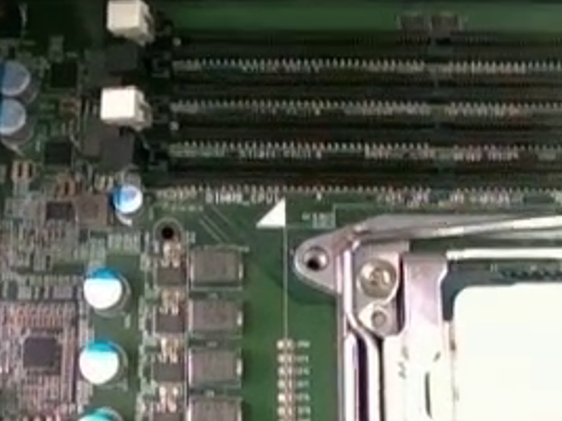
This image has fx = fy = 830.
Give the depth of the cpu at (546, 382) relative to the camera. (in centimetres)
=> 17.3
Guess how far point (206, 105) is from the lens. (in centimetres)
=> 19.0
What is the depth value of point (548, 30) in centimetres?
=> 19.9
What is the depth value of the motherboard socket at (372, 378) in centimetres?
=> 17.5
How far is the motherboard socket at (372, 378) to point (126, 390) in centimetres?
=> 5.2
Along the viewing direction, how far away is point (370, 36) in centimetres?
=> 19.7
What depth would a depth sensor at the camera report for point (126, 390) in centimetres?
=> 17.7
